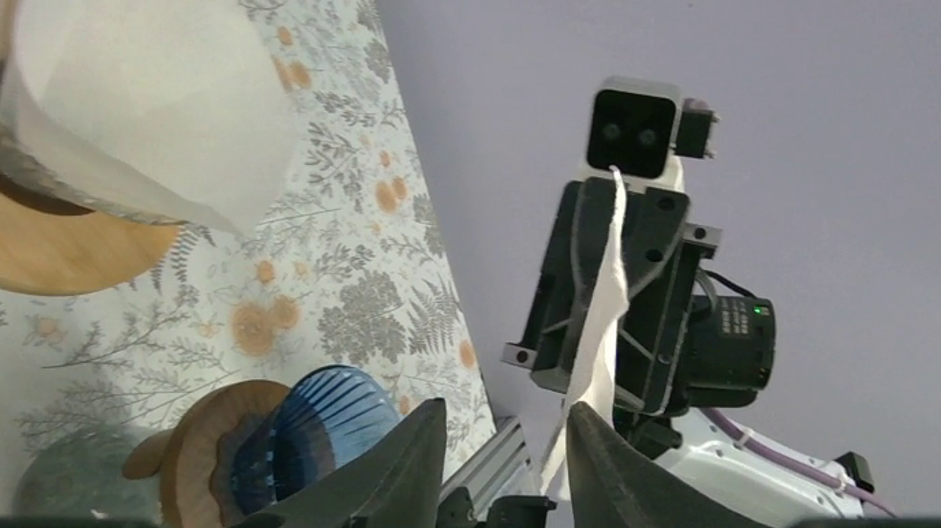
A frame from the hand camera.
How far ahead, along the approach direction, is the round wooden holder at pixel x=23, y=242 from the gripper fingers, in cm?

8.0

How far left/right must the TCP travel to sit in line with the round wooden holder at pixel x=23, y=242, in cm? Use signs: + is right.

-17.8

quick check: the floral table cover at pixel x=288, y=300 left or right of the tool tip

left

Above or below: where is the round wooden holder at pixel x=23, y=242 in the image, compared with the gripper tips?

above

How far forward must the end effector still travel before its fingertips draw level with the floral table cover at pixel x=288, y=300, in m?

0.279

